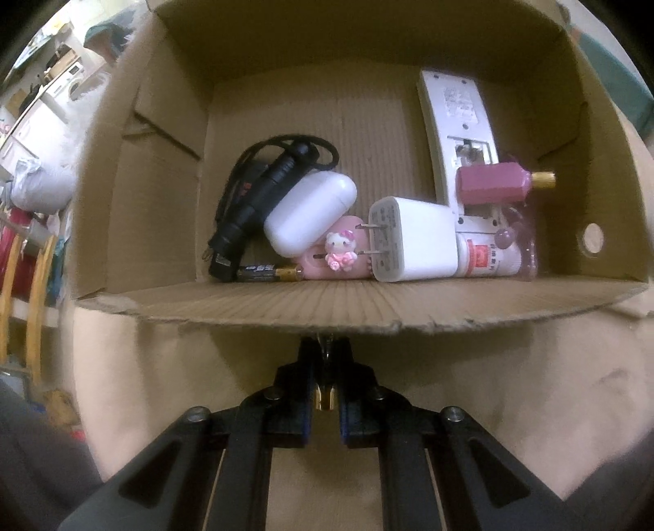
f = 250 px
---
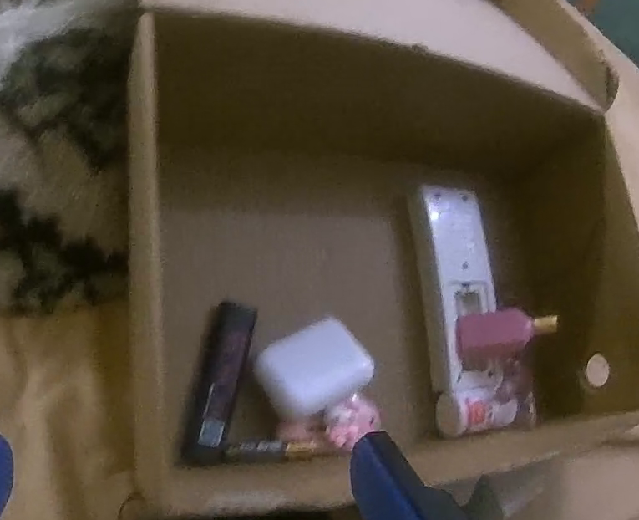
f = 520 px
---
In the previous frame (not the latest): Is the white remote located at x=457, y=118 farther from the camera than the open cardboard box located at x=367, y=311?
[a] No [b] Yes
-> [b]
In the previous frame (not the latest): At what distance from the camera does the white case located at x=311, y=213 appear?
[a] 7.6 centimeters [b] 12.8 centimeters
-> [b]
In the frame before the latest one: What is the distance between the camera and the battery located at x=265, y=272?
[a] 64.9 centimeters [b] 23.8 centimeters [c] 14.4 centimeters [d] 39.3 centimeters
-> [c]
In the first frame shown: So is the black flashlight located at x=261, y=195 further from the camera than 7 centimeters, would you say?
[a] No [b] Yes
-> [b]
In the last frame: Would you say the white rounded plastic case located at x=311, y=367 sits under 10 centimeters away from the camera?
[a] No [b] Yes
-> [a]
